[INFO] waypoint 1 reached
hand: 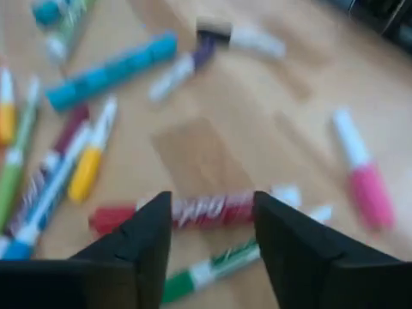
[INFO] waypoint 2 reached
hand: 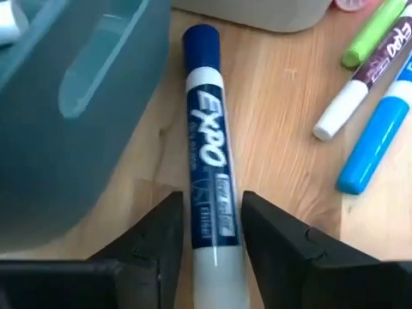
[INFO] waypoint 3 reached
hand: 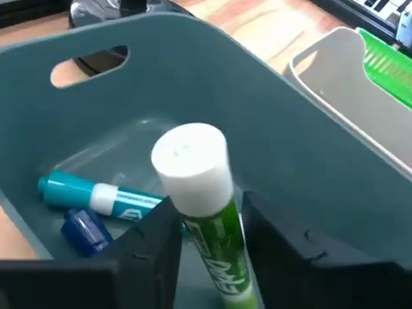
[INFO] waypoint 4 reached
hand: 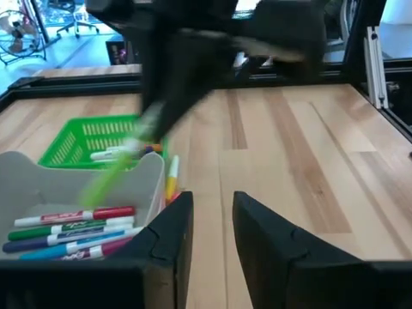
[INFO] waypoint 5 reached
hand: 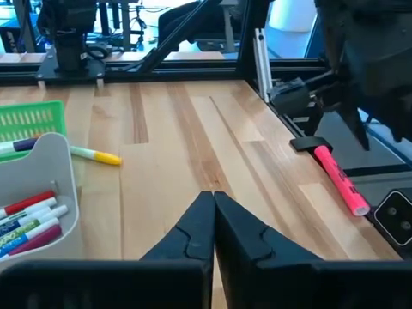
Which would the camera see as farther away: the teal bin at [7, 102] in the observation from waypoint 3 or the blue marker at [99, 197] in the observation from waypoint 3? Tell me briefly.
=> The blue marker, by depth.
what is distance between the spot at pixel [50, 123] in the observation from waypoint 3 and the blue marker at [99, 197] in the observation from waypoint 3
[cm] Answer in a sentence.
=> That's roughly 4.9 cm.
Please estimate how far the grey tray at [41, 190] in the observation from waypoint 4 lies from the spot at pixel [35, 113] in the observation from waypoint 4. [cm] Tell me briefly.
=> roughly 30.1 cm
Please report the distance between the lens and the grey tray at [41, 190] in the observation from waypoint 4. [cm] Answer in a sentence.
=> That's 32.3 cm.
